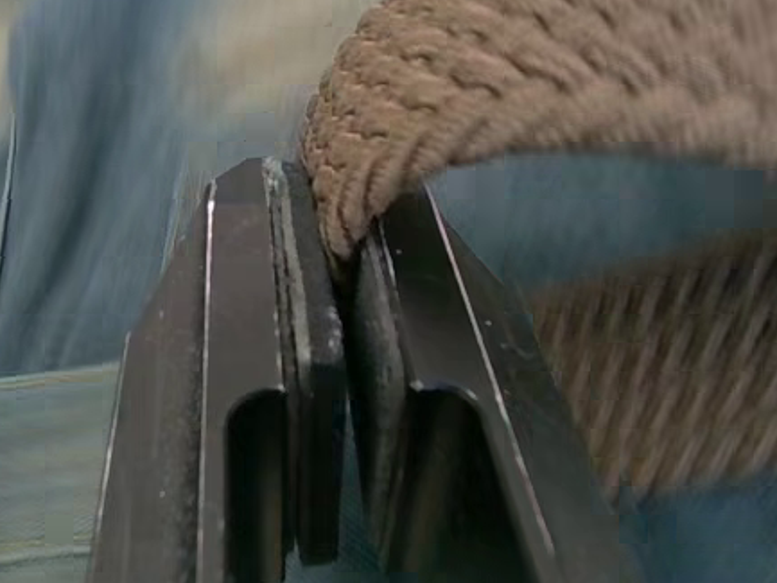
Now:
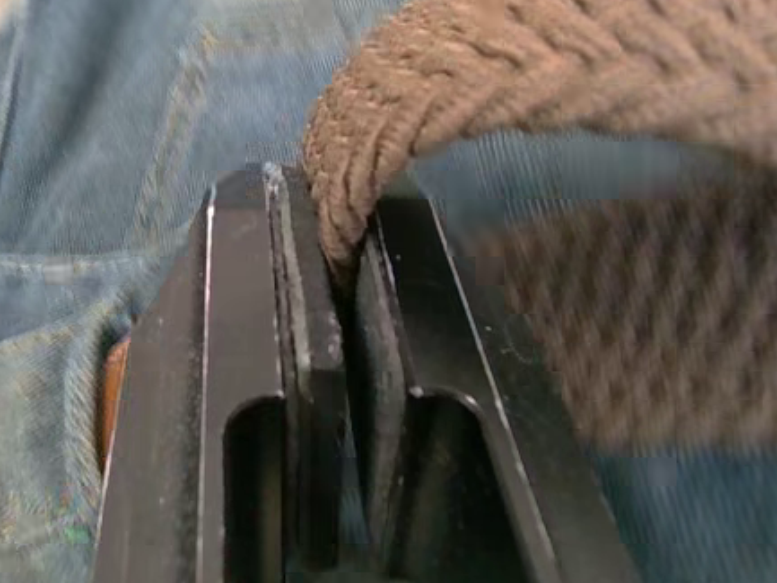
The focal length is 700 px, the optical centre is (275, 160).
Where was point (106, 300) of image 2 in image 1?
hidden
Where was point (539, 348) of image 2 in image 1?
on the gripper
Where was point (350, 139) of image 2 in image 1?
moved
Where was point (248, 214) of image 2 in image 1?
on the gripper
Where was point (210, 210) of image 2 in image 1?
on the gripper
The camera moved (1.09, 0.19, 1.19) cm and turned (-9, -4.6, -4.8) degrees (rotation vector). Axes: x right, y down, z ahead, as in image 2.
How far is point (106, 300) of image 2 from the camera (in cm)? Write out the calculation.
Same point in image 1: hidden, so can't triangulate
Depth by eye ≈ 13.4 cm
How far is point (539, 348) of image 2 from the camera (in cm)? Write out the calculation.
Same point in image 1: it moves with the camera, so can't triangulate
Depth by eye ≈ 6.3 cm
